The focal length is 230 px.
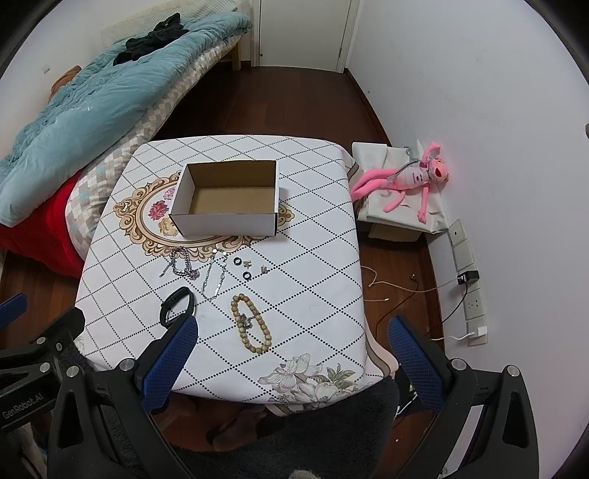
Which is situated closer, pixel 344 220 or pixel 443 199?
pixel 344 220

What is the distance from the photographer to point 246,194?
43.0 cm

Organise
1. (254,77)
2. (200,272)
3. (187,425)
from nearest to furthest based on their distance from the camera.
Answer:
(200,272) < (187,425) < (254,77)

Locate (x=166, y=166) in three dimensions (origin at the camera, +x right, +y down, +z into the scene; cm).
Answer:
(-30.1, -20.0, 45.5)

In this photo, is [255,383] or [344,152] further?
[344,152]

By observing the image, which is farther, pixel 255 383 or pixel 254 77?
pixel 254 77

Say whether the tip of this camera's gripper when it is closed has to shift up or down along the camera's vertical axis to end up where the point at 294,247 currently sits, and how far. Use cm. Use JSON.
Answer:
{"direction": "up", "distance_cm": 4.2}

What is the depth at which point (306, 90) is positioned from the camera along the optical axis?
1.478 metres

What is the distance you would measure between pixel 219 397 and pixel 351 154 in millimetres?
1252

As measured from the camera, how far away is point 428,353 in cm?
7.1

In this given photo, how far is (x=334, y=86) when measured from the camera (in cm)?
158.4

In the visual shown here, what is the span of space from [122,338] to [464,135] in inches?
42.55

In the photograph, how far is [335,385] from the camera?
0.981ft

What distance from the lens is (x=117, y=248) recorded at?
35.8 cm

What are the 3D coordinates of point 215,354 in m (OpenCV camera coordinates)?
(-0.118, 0.158, 0.305)

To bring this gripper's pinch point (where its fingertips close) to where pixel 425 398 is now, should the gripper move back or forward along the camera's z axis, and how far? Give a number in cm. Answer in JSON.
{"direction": "back", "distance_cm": 6.7}

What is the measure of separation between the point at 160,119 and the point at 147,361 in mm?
833

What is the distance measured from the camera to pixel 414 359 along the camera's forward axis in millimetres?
77

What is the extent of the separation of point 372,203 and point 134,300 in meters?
0.754

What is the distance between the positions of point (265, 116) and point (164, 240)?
3.999ft

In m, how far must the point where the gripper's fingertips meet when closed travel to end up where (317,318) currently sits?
0.228

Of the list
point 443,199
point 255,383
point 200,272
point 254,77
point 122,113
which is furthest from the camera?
point 254,77

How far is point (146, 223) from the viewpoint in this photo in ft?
1.269

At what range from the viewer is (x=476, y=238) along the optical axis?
1.819ft

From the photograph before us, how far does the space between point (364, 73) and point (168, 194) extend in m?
1.802

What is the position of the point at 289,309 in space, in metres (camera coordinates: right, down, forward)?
(-0.006, 0.092, 0.346)

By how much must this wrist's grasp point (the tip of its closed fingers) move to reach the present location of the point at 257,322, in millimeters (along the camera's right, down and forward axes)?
(-56, 74, 204)
